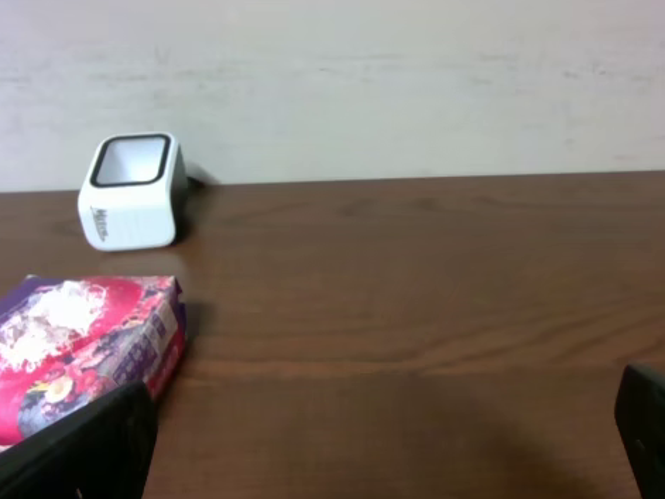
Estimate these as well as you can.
### From the camera, how far is the spot at (192, 168)?
a) 15 inches
b) 24 inches
c) 40 inches
b)

### If I'm looking through this camera, how far away is the spot at (157, 204)?
a) 12 inches
b) 8 inches
c) 5 inches
d) 18 inches
d)

### How far does the camera sit from the spot at (580, 355)?
a) 6 inches
b) 12 inches
c) 25 inches
d) 51 inches
b)

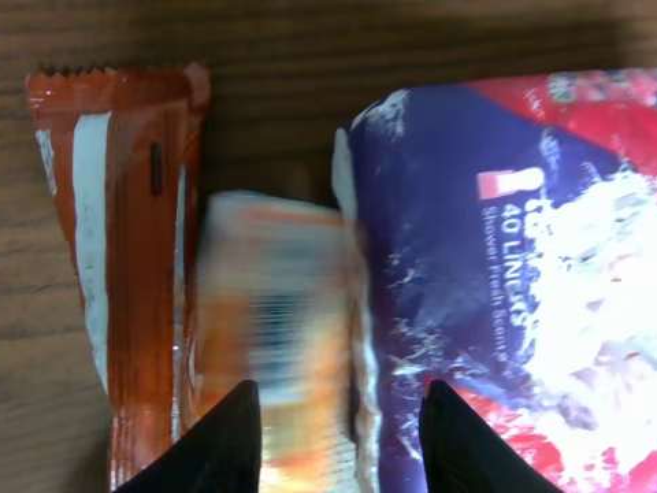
### From the camera, how far is the spot at (360, 107)?
a) 10 inches
b) 18 inches
c) 32 inches
d) 6 inches
d)

### If I'm looking through this camera, how far away is the spot at (230, 292)?
a) 4 inches
b) 2 inches
a)

### How far does the camera sit from the spot at (44, 259)?
a) 9 inches
b) 6 inches
b)

